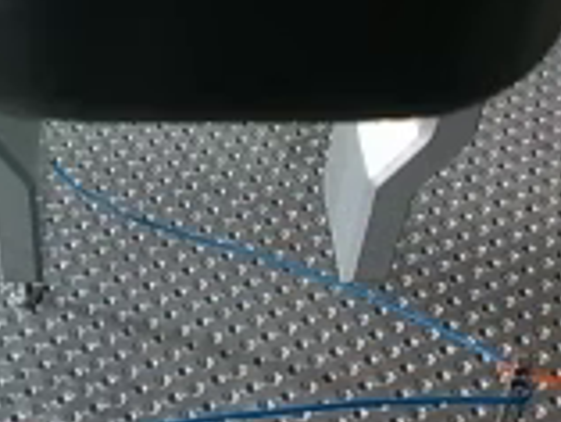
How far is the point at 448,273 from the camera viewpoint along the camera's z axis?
707 millimetres

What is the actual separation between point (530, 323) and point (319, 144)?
202 millimetres

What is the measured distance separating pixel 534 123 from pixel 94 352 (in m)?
0.381

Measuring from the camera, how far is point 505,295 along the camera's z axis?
696 millimetres

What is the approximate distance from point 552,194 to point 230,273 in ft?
0.758

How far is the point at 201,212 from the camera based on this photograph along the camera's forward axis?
73.4 cm

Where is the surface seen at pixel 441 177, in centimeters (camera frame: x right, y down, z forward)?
(10.9, -2.4, 77.9)

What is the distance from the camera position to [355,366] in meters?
0.644

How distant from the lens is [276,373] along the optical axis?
63.5cm

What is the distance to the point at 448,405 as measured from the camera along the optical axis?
24.71 inches

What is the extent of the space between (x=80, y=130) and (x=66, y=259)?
137 millimetres

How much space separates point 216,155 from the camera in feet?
2.564

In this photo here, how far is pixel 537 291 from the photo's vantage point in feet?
2.303

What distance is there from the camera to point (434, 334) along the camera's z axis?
2.193 ft

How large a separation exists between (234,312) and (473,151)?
236 millimetres

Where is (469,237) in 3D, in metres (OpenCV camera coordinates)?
(0.120, 0.017, 0.734)

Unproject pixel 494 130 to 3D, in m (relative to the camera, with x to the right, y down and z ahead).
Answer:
(0.153, -0.059, 0.822)
